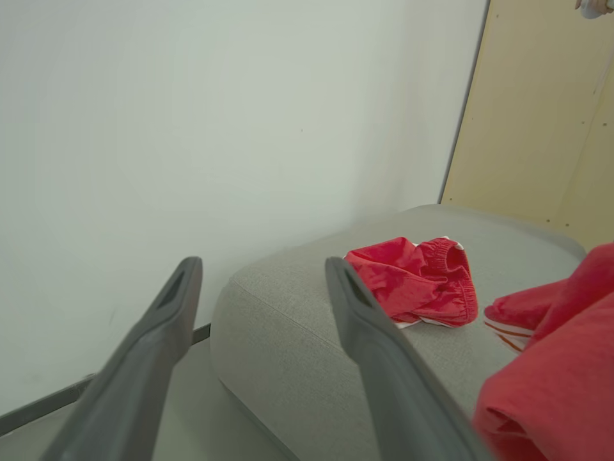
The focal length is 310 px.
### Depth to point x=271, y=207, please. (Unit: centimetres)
95.6

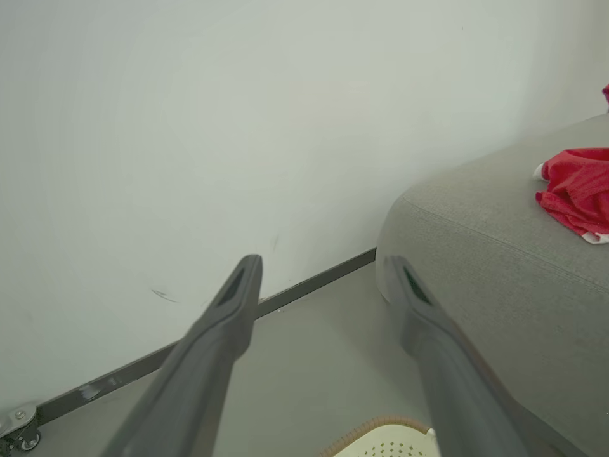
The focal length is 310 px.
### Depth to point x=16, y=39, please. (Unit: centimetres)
40.6

